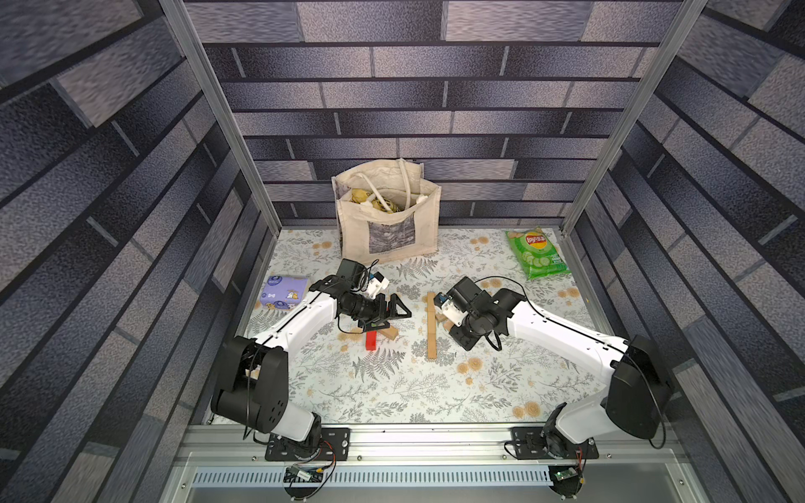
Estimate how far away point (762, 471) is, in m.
0.582
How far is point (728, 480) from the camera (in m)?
0.645
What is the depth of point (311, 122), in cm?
93.7
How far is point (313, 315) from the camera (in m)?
0.560
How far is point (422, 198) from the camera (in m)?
0.897
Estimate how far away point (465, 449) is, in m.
0.757
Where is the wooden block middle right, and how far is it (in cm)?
(432, 338), 93.6 cm
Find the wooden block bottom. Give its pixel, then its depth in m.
(431, 322), 0.965 m
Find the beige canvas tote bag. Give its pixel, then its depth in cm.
(385, 207), 95.8 cm
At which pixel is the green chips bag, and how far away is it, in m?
(533, 250), 1.078 m
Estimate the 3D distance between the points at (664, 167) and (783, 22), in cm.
31.5
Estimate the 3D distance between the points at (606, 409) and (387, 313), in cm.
46.1
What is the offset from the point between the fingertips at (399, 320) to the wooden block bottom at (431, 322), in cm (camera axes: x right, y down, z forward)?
9.7, 3.5, 13.2
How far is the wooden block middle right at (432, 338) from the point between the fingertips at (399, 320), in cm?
16.2
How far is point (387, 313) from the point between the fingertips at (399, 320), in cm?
9.9
